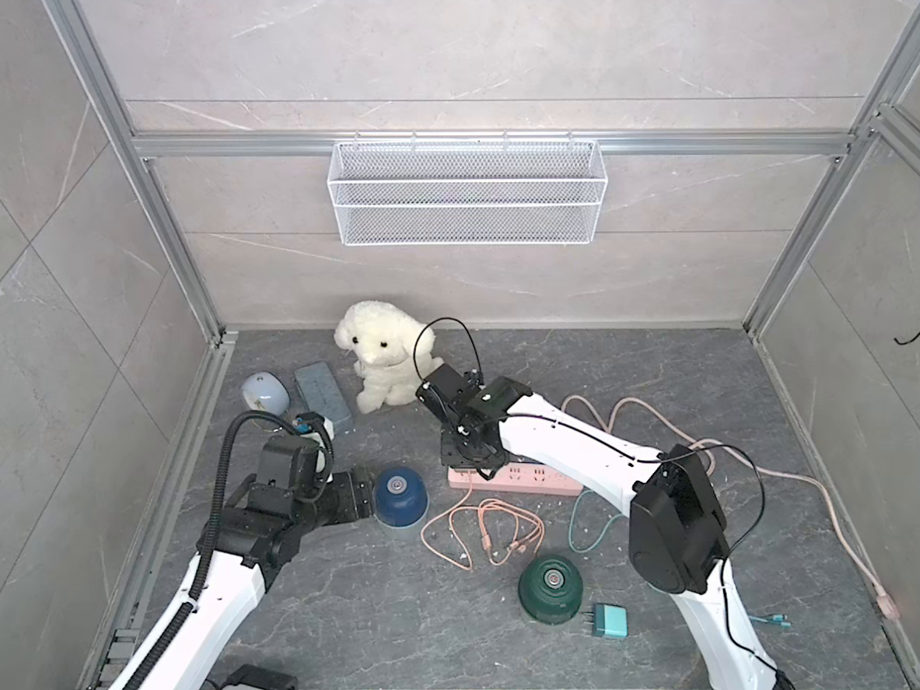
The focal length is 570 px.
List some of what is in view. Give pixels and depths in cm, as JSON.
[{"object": "green cordless meat grinder", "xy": [551, 588], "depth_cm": 76.5}]
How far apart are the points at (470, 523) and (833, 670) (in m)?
0.56
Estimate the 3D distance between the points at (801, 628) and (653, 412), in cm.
41.3
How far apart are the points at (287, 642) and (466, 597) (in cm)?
27.2
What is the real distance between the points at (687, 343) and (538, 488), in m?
0.51
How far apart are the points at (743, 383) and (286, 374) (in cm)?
92.4
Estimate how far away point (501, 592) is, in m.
0.87
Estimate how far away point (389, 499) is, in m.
0.85
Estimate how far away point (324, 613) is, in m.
0.85
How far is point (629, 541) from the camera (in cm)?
57.7
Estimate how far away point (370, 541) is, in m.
0.93
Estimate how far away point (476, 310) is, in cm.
124.9
